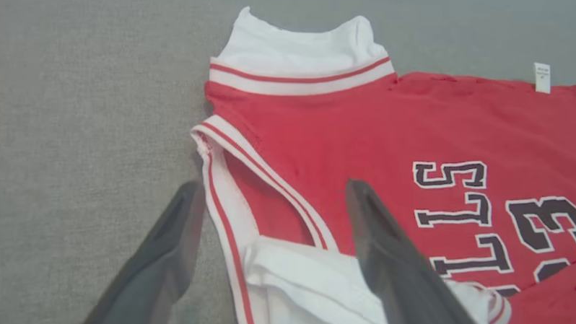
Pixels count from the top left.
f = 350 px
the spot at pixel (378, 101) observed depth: 27.9 cm
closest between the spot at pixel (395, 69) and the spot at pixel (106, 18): the spot at pixel (106, 18)
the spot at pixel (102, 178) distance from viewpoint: 19.2 cm
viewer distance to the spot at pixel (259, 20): 31.7 cm
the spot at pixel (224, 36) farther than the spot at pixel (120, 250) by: 12.8 cm
